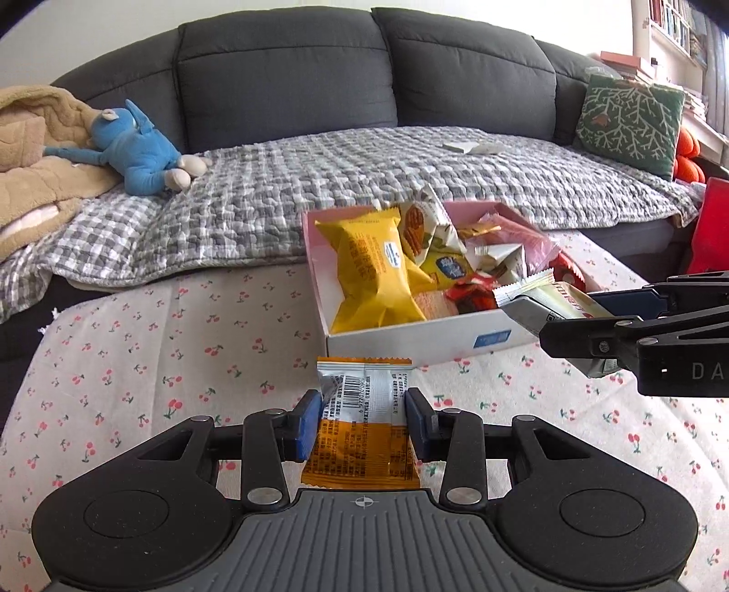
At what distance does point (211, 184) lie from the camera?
0.458m

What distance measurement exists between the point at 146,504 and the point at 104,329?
13.30 inches

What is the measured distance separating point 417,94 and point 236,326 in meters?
0.830

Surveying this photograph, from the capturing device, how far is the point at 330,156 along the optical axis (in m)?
0.556

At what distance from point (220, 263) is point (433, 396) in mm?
266

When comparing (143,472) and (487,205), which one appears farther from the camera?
(487,205)

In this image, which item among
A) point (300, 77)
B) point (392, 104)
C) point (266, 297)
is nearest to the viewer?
point (266, 297)

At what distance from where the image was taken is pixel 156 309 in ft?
1.039

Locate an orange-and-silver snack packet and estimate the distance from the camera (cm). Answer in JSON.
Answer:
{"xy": [359, 423], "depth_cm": 13.3}

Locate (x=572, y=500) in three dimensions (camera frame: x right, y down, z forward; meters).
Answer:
(0.042, 0.037, 0.052)

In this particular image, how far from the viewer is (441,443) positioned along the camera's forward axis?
0.312 feet

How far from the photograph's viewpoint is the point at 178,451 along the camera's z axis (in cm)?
8.1

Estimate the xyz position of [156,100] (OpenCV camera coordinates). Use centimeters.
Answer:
(-53.2, -54.5, 61.6)

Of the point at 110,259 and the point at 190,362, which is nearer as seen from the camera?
the point at 190,362

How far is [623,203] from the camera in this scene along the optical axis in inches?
19.55

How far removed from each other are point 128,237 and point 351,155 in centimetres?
38.3

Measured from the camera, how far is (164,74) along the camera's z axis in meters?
0.604

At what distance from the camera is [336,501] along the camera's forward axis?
0.197ft
